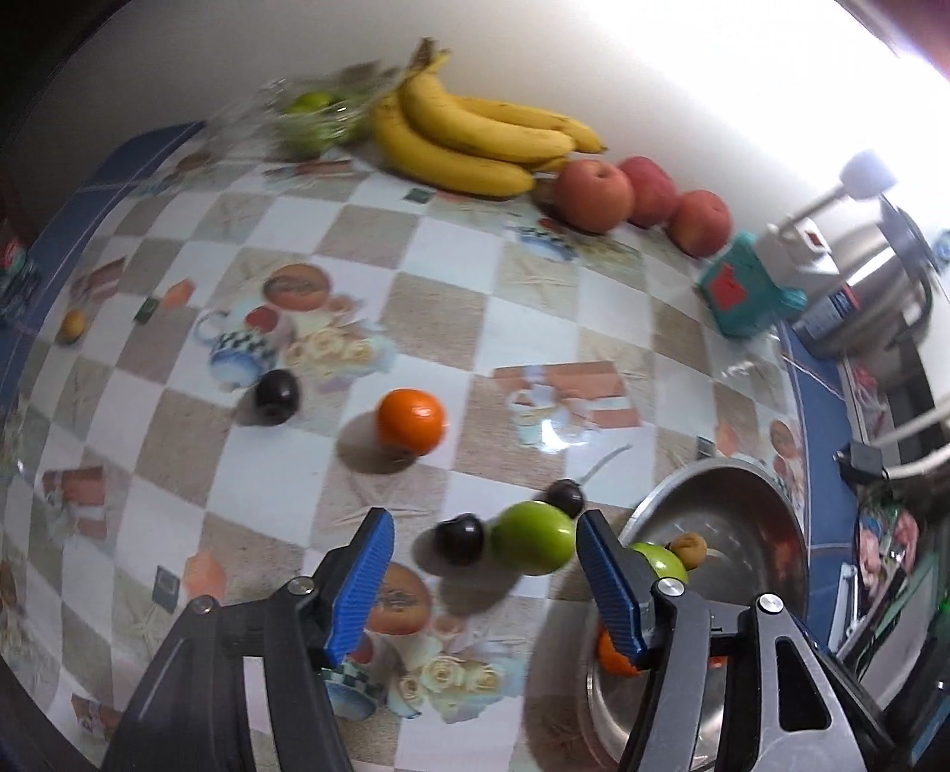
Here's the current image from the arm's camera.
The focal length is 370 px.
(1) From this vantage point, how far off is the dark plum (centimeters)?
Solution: approximately 17.0cm
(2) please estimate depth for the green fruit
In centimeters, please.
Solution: approximately 14.8cm
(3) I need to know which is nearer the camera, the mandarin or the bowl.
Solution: the mandarin
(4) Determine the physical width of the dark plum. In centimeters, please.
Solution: approximately 2.6cm
